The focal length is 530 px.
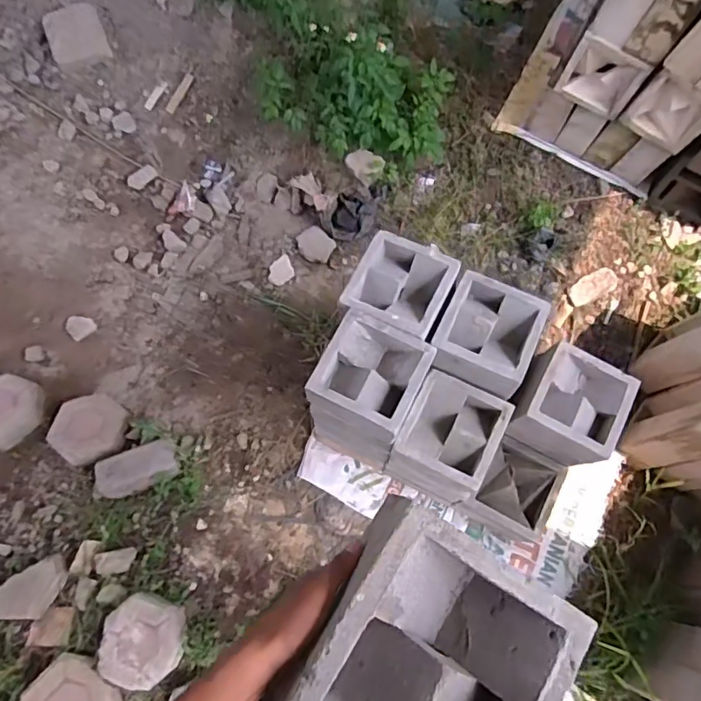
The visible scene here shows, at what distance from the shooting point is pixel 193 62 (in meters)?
2.08

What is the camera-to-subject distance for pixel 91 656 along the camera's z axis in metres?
1.26

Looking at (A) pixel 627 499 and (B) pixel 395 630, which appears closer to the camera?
(B) pixel 395 630

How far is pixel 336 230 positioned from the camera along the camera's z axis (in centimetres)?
172.3

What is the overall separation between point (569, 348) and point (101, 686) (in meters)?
1.33

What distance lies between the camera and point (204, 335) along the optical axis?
1693 mm

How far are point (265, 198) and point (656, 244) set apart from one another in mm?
1293

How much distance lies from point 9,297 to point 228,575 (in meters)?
1.17

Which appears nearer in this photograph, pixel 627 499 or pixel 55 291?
pixel 627 499

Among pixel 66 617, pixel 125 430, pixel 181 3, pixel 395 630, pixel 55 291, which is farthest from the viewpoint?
pixel 181 3

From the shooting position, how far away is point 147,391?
1635mm

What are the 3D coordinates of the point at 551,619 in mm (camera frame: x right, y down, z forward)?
(172, 230, 434)

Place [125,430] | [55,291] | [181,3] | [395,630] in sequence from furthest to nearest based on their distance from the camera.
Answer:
[181,3] > [55,291] > [125,430] > [395,630]

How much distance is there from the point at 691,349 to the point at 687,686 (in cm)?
76.8

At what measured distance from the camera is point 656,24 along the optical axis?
1.28m

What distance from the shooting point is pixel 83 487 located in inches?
58.24

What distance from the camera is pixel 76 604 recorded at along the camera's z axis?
1.31 m

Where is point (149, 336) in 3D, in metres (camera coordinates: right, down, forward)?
(-0.646, -0.042, 1.731)

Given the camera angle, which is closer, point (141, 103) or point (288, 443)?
point (288, 443)

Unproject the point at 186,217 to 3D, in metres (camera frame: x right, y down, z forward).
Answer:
(-0.563, -0.457, 1.862)

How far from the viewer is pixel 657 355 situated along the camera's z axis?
1431 mm

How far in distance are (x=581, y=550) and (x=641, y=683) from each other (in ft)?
1.06

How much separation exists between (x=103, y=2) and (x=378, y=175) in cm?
139.0
